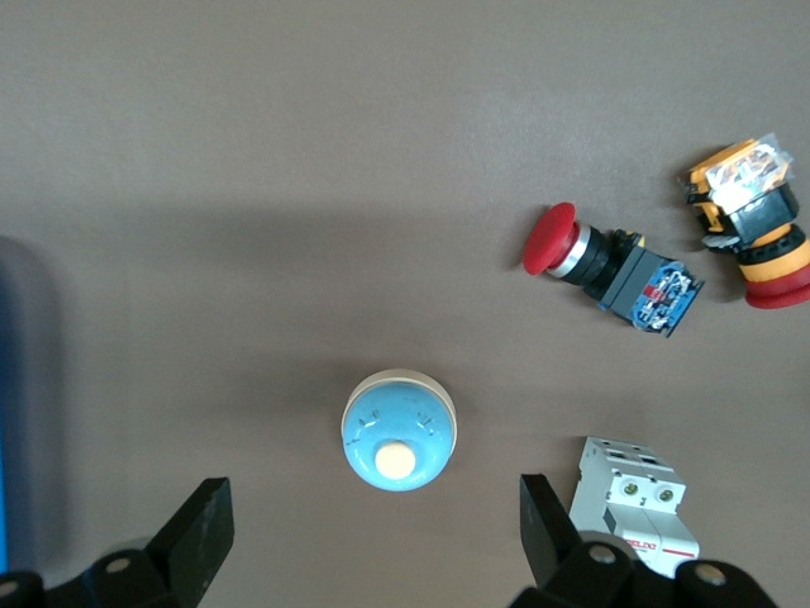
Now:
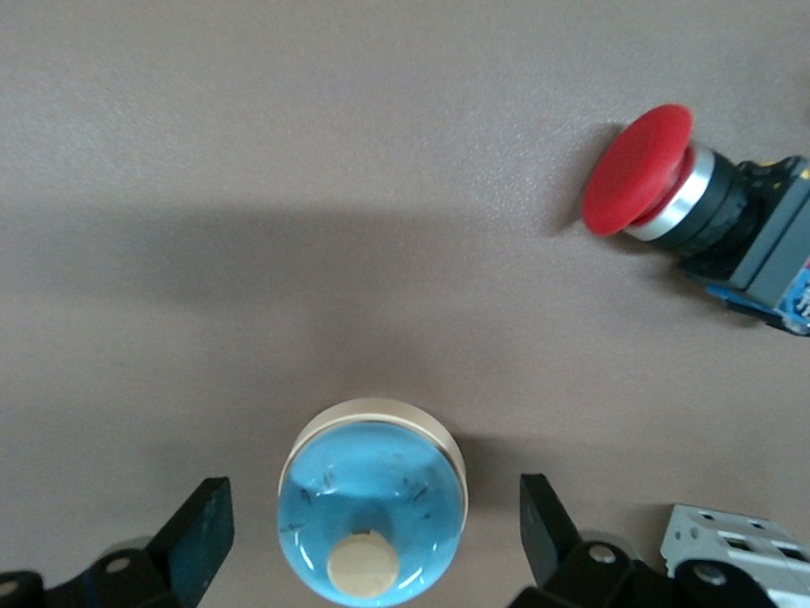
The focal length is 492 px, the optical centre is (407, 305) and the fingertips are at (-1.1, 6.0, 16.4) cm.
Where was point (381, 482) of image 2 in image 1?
[405, 415]
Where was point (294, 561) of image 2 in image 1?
[353, 460]
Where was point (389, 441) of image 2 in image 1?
[410, 393]
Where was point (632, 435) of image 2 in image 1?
[558, 392]
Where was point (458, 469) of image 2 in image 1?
[450, 410]
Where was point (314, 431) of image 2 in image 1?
[366, 386]
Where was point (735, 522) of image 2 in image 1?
[622, 446]
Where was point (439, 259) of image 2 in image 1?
[439, 284]
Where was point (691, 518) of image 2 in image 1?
[594, 443]
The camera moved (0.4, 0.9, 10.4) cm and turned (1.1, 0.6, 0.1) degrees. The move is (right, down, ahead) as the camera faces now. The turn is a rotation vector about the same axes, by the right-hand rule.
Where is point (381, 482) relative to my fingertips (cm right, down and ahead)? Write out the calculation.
Same point in image 1: (405, 415)
Lens distortion: small
Without the rotation = (405, 415) rotated by (-1.1, -0.6, -0.1) degrees = (400, 425)
Parallax in y = 425 - 482 = -57 px
Pixels from centre = 425 - 305 = 120 px
Depth = (focal length * move down - pixels from centre * move ahead) / parallax = (492 * 0.9 - 120 * 10.4) / (-57) = (442.8 - 1248) / (-57) = -805.2 / (-57) = 14.1 cm
Right of the camera = (x - centre x) * depth / focal length = (381 - 407) * 14.1 / 492 = -0.7 cm
Down from the camera = (y - centre y) * depth / focal length = (482 - 305) * 14.1 / 492 = 5.1 cm
From the fingertips = (right, down, depth) - fingertips = (-0.7, 5.1, 14.1) - (-1.1, 6.0, 16.4) = (0.4, -0.9, -2.3) cm
If I closed now, would that point be between the fingertips? maybe
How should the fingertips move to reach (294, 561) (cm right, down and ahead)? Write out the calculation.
Same point in image 1: (353, 460)
Lens distortion: small
Without the rotation = (353, 460) rotated by (-1.1, -0.6, -0.1) degrees = (348, 471)
Parallax in y = 471 - 561 = -90 px
Pixels from centre = 471 - 305 = 166 px
Depth = (focal length * move down - pixels from centre * move ahead) / parallax = (492 * 0.9 - 166 * 10.4) / (-90) = (442.8 - 1726.4) / (-90) = -1283.6 / (-90) = 14.3 cm
Right of the camera = (x - centre x) * depth / focal length = (294 - 407) * 14.3 / 492 = -3.3 cm
Down from the camera = (y - centre y) * depth / focal length = (561 - 305) * 14.3 / 492 = 7.4 cm
From the fingertips = (right, down, depth) - fingertips = (-3.3, 7.4, 14.3) - (-1.1, 6.0, 16.4) = (-2.2, 1.4, -2.1) cm
If I closed now, would that point be between the fingertips? maybe
